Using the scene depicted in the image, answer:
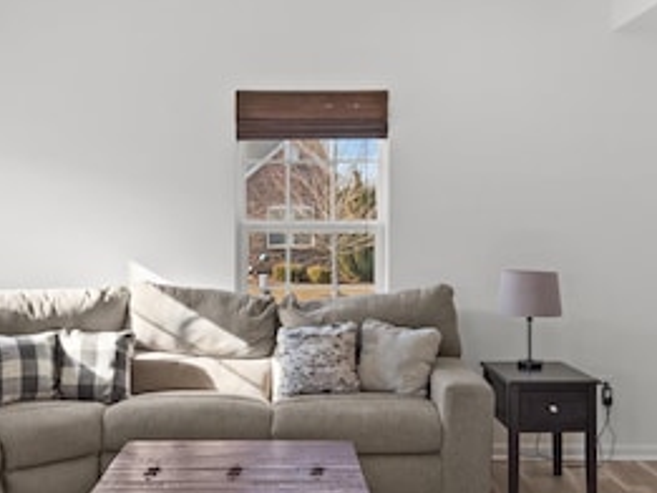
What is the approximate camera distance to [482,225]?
5.15 metres

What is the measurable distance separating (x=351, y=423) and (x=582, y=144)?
7.09ft

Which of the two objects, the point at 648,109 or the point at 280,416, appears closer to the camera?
the point at 280,416

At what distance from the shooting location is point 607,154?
515 centimetres

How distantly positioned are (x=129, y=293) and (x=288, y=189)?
1090 millimetres

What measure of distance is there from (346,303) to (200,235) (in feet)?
3.06

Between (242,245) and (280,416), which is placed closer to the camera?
(280,416)

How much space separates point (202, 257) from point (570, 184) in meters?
2.10

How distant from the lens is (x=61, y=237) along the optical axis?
5.05 m

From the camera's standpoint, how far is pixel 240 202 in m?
5.16

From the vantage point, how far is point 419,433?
13.6ft

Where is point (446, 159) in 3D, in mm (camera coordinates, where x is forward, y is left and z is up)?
(5135, -657, 491)

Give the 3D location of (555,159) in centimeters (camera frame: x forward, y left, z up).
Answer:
(515, -126, 49)

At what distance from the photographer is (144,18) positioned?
505 cm

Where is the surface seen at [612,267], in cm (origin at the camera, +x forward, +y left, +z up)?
(516, -157, -11)

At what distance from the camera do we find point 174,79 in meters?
5.07

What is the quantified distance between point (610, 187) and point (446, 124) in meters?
0.97

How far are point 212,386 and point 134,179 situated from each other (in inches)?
51.4

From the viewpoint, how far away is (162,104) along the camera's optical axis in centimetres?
507

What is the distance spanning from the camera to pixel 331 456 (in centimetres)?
347
